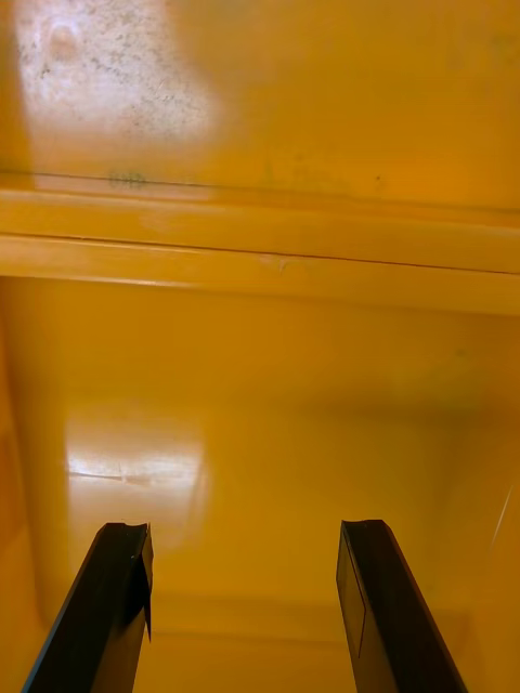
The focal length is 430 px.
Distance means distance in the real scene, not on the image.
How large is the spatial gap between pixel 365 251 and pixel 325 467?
151 mm

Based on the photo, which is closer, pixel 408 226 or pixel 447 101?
pixel 408 226

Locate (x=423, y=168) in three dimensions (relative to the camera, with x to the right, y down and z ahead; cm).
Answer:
(8.1, -7.8, 19.7)

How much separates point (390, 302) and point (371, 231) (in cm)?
2.7

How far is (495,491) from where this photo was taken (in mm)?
256

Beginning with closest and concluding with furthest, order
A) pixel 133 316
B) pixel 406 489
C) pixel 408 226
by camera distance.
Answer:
pixel 408 226, pixel 133 316, pixel 406 489

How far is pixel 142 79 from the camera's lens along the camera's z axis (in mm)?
188

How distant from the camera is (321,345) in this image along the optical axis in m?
0.228

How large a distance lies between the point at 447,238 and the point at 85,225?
0.410ft

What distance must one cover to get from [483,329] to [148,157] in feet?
0.622

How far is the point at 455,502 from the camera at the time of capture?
10.20 inches

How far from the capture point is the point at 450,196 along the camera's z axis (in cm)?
20.0

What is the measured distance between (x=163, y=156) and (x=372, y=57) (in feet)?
0.334

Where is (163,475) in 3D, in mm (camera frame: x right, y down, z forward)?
(-53, 85, 259)

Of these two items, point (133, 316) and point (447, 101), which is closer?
point (447, 101)

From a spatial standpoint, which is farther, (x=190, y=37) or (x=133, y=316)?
(x=133, y=316)

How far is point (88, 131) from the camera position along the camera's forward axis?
0.643 feet

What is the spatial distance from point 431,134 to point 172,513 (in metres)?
0.255

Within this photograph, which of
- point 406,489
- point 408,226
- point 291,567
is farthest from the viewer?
point 291,567

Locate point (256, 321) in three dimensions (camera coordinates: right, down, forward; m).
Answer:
(0.003, -0.008, 0.224)

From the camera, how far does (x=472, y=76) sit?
0.602 feet

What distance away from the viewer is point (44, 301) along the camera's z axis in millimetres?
225

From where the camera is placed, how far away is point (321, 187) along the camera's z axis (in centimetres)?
20.1
